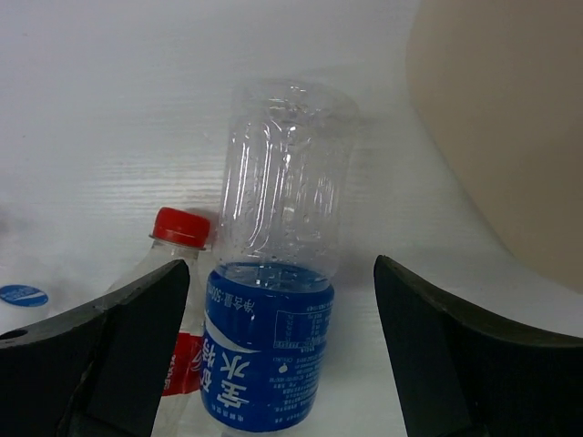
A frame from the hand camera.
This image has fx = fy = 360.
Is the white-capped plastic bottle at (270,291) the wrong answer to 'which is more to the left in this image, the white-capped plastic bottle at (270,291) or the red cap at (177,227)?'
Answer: Yes.
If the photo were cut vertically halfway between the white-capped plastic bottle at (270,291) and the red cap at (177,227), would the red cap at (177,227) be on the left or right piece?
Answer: Left.
